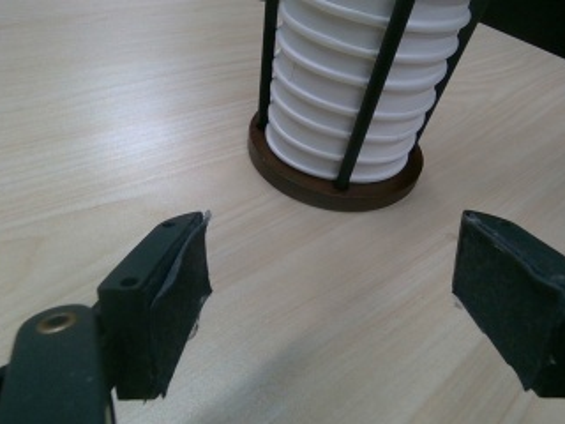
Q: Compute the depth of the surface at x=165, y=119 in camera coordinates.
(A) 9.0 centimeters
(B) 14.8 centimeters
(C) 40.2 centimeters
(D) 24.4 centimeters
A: D
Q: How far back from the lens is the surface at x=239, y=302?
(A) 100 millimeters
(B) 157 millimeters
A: B
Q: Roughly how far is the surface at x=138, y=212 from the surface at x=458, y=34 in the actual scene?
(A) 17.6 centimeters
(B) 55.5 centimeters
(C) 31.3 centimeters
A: A
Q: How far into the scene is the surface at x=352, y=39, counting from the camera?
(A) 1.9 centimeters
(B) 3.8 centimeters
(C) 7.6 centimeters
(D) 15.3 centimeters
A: D
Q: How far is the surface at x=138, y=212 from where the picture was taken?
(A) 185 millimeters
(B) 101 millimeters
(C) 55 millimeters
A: A
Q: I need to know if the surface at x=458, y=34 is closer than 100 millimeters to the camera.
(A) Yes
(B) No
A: B
